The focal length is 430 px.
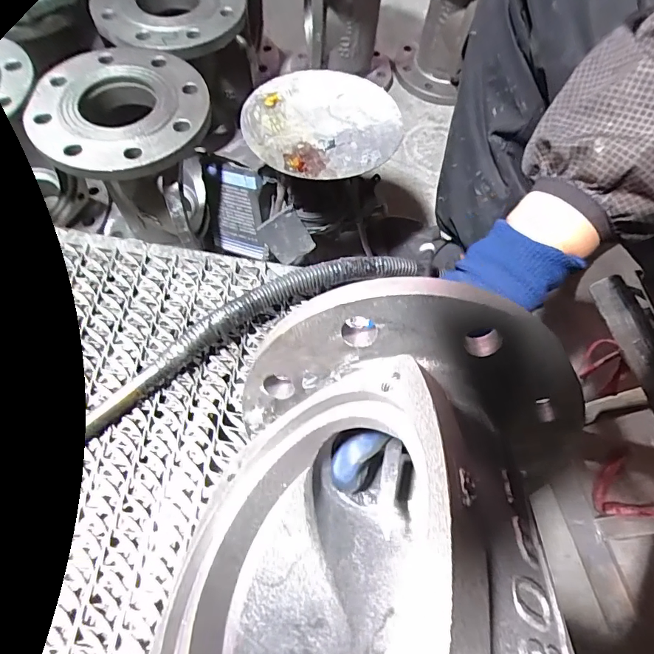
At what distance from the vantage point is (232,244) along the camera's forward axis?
606mm

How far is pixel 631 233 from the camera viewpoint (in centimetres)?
26.7

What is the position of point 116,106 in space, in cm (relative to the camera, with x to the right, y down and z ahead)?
(-24.3, -25.4, 49.8)

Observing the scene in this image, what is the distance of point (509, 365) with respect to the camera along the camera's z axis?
21.9cm

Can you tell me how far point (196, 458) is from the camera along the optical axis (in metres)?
0.34

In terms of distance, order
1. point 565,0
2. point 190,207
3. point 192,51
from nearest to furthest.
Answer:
point 565,0 → point 192,51 → point 190,207

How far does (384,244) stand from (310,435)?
0.47 metres

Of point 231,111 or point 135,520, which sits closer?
point 135,520

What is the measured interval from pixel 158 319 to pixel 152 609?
0.23 m

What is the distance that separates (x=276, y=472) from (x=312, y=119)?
375mm

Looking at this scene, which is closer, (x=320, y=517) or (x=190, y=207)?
(x=320, y=517)

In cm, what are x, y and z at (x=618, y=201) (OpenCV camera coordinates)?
(17.3, -7.4, 25.6)

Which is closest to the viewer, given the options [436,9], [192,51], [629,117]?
[629,117]

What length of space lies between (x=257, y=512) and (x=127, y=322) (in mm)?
241

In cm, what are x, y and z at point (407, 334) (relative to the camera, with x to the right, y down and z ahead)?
(4.0, 0.4, 21.6)

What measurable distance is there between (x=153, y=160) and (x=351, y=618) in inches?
16.93

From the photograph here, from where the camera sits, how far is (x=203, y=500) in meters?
0.33

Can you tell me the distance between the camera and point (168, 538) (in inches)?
12.52

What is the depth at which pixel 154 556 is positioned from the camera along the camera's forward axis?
0.31 m

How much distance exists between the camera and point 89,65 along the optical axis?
48.1cm

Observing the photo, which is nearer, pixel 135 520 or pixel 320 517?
pixel 320 517

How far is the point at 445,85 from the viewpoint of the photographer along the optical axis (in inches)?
33.16

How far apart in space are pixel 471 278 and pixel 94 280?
338mm
